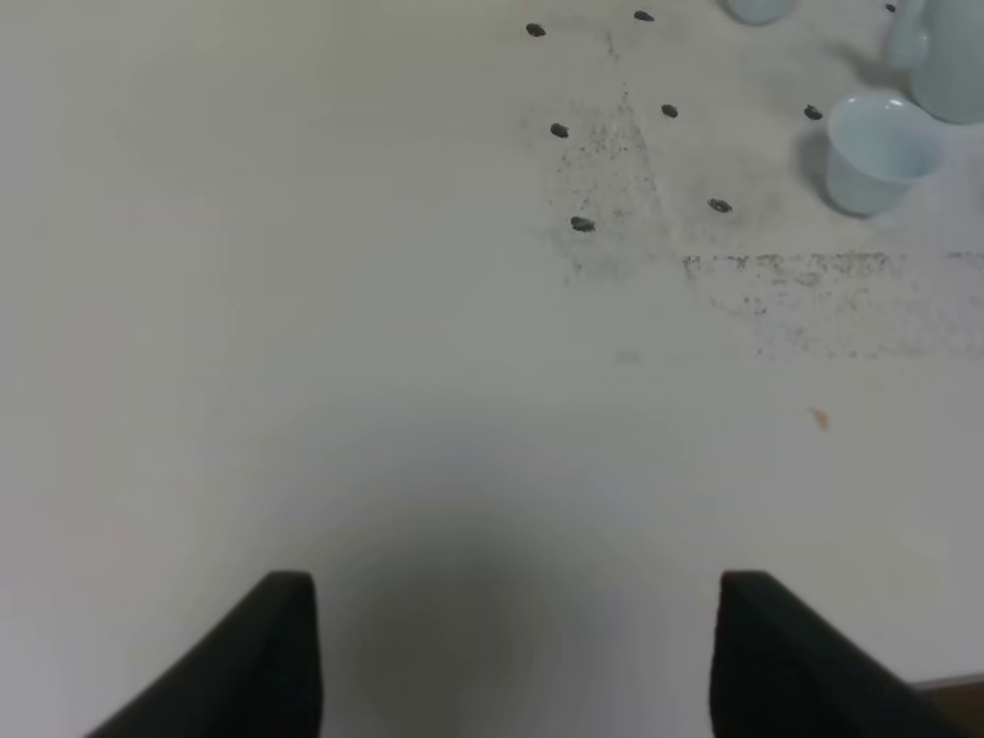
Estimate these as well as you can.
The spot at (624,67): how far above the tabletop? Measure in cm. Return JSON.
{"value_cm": 0.0}
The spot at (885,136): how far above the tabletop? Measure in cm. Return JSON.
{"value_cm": 2.5}
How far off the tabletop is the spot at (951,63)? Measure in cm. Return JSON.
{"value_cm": 3.0}
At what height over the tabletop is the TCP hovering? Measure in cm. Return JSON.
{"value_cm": 19.5}
